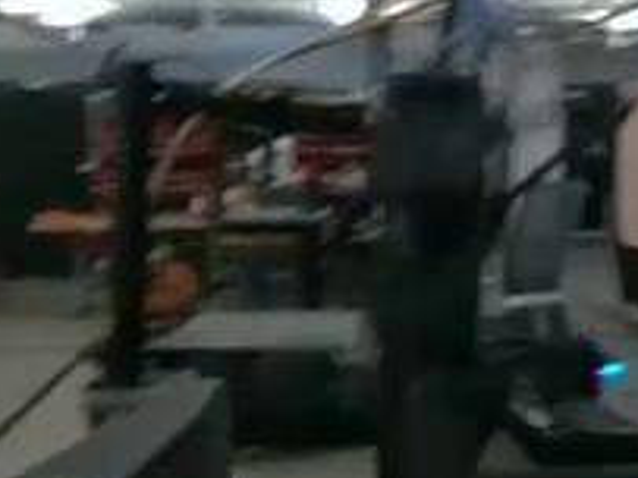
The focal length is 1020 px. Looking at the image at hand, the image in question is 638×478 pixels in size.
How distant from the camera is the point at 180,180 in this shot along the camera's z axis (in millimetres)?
4623

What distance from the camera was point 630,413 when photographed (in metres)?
1.309

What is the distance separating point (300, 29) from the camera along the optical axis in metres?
5.515

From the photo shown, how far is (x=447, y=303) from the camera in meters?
0.558

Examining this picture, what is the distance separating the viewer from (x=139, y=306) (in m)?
1.288

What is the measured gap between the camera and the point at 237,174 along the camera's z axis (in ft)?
15.485

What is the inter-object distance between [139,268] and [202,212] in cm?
339.8

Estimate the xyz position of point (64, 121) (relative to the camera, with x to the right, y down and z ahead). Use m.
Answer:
(-1.404, -0.659, 5.914)

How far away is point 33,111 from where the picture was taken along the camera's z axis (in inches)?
231.27

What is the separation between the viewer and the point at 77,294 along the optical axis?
20.523ft

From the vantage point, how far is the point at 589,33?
5.341 meters

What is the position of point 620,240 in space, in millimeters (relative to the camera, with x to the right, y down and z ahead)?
(1900, 10, 6241)

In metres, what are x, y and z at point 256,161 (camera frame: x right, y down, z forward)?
(-0.272, -0.349, 4.715)
